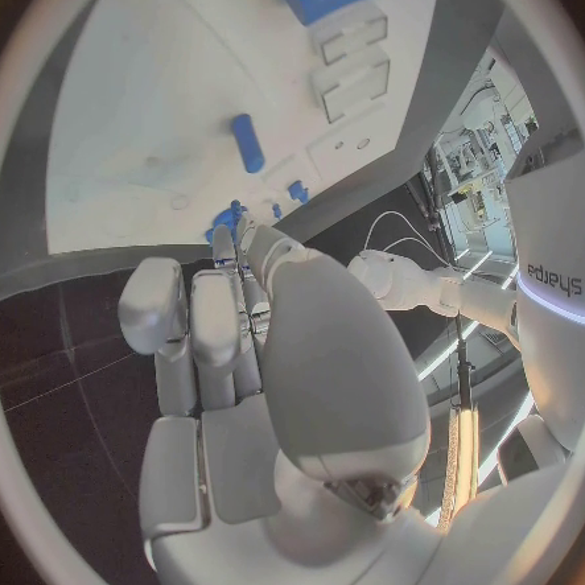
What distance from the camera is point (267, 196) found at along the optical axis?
26.9 centimetres

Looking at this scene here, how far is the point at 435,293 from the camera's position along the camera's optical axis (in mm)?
394

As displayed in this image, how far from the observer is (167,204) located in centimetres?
16.4

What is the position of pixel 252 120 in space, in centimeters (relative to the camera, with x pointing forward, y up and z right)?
(12.7, 12.2, -3.6)

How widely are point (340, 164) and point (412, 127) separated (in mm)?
158

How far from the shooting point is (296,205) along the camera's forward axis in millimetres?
368

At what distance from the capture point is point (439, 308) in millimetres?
398

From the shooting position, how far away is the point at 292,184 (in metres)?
0.258

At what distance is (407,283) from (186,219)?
44.1 cm

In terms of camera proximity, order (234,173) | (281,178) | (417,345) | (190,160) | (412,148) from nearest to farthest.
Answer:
(190,160) → (234,173) → (281,178) → (412,148) → (417,345)

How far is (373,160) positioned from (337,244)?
1.527ft

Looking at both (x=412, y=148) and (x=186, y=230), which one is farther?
(x=412, y=148)

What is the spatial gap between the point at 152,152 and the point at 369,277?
0.354m

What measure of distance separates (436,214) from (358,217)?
354 mm

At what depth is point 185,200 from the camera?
179mm

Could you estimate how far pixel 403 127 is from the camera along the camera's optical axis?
0.704 ft

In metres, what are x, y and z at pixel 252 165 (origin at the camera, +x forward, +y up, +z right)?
(0.115, 0.074, -0.029)

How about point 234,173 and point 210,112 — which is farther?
point 234,173

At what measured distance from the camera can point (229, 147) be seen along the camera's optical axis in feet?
0.465

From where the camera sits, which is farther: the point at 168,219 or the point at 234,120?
the point at 168,219

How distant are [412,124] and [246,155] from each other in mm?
308

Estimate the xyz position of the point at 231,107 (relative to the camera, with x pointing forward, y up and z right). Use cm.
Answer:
(10.5, 11.6, -4.8)

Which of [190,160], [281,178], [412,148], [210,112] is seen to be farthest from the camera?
[412,148]
